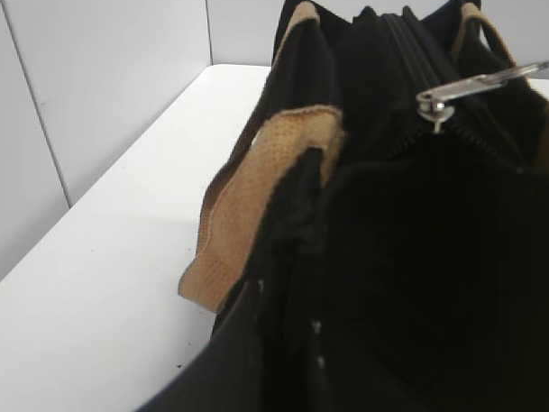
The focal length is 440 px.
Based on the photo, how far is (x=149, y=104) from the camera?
553 mm

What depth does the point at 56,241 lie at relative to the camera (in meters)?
0.374

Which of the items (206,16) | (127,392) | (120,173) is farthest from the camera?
(206,16)

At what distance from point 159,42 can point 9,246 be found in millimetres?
321

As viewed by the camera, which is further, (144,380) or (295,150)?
(144,380)

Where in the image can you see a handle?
(253, 201)

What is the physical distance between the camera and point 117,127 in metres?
0.489

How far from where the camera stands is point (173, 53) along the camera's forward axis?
1.981 feet

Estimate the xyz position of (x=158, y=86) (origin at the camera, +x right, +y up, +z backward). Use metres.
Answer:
(-0.151, 0.155, -0.572)

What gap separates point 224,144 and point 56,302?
25.6cm

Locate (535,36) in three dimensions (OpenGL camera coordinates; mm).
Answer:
(380, 248, -650)

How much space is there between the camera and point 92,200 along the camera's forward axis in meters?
0.423

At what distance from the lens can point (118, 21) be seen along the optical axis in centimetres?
47.1

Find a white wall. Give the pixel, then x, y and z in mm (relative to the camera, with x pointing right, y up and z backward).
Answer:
(100,83), at (-177, 125, -451)

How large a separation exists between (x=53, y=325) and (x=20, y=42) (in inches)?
8.57

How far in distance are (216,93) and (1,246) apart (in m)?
0.380

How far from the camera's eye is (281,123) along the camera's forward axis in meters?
0.100

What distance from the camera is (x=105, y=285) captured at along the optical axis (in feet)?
1.084

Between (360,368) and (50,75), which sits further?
(50,75)
